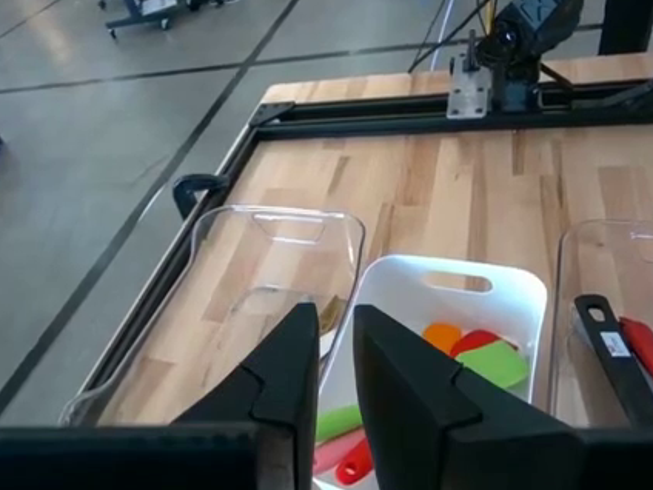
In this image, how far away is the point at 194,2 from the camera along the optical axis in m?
4.003

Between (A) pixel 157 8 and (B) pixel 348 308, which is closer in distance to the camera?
(B) pixel 348 308

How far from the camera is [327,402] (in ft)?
1.119

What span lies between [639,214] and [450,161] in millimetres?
210

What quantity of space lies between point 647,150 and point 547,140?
10.2cm

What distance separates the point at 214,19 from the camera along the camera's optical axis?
377.4 centimetres

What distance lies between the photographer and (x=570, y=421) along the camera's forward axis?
38.0cm

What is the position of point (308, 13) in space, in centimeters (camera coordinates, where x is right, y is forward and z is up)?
(-12.9, 344.5, 161.9)

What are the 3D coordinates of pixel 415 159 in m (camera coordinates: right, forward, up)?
(0.112, 0.650, 0.110)

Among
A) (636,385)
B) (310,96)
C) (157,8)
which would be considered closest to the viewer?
(636,385)

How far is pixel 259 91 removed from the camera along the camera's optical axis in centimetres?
276.9

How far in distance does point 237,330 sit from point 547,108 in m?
0.470

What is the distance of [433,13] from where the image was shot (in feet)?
9.919

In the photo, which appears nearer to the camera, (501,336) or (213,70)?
(501,336)

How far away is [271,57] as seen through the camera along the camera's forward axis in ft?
10.010

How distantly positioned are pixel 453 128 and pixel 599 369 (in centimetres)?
37.0

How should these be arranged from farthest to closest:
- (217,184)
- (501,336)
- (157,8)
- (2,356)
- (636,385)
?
(157,8) > (2,356) > (217,184) > (501,336) > (636,385)

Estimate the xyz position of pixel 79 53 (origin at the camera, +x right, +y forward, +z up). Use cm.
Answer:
(-201.5, 387.4, 156.3)

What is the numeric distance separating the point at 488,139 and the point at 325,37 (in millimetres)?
2712

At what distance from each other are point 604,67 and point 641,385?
0.522m

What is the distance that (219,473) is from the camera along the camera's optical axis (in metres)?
0.036

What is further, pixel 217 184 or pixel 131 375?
pixel 217 184

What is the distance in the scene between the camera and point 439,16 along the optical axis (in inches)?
116.96
